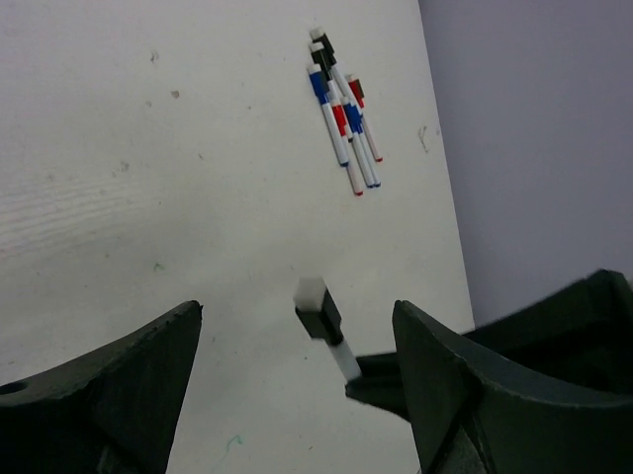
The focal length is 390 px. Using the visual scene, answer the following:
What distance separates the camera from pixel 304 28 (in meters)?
0.403

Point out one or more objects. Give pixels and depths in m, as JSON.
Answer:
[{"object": "counter", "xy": [148, 197], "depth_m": 0.257}]

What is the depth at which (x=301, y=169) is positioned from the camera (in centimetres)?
38.2

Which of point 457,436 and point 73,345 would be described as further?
point 73,345

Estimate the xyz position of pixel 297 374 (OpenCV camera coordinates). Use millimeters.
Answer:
(-23, 124, 355)

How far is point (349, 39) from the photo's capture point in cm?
47.4

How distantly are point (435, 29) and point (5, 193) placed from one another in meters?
0.725

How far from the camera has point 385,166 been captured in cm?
51.9

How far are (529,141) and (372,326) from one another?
44.7 centimetres

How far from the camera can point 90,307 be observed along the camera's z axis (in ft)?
0.731

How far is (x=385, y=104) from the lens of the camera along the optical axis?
0.533m

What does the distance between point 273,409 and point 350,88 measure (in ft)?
1.179

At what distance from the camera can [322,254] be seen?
15.70 inches

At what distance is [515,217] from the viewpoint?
2.304ft

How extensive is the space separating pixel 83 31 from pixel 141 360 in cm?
23.1

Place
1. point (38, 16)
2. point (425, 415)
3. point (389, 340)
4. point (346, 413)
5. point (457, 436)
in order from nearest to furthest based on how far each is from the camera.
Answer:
point (457, 436) < point (425, 415) < point (38, 16) < point (346, 413) < point (389, 340)

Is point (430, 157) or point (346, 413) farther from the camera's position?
point (430, 157)

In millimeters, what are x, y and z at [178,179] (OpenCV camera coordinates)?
(-103, -43, 275)
